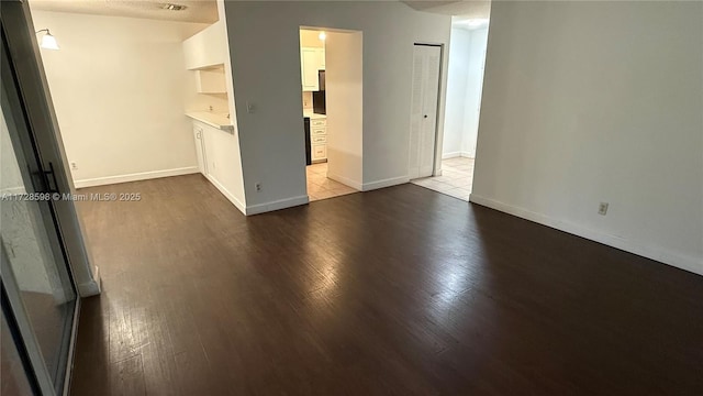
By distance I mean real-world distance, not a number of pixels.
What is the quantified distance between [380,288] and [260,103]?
2.37m

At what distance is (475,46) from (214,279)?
19.9ft

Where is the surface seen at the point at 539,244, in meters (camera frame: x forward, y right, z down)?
(3.24, 1.73, 0.43)

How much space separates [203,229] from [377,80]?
273 centimetres

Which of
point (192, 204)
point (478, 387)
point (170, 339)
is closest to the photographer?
point (478, 387)

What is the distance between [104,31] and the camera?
15.9 feet

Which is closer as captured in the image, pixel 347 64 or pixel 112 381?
pixel 112 381

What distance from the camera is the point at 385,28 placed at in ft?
14.3

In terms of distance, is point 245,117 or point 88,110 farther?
point 88,110

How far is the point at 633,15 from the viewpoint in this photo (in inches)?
109

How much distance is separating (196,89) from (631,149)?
5.66 m

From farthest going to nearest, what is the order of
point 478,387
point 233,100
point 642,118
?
point 233,100
point 642,118
point 478,387

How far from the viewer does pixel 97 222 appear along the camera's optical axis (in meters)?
3.81

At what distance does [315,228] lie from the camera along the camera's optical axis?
3.65 meters

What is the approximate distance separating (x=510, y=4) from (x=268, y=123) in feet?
9.10

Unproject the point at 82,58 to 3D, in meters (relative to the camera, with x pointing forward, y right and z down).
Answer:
(4.80, -3.65, -1.89)

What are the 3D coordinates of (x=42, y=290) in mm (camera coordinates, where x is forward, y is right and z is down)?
(1882, -1650, 495)

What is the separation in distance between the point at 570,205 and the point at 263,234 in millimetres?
3035

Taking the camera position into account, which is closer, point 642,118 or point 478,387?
point 478,387

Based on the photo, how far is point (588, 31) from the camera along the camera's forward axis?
9.98 feet

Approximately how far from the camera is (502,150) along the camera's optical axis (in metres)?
3.93

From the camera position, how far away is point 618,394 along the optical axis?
169cm

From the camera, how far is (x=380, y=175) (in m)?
4.98
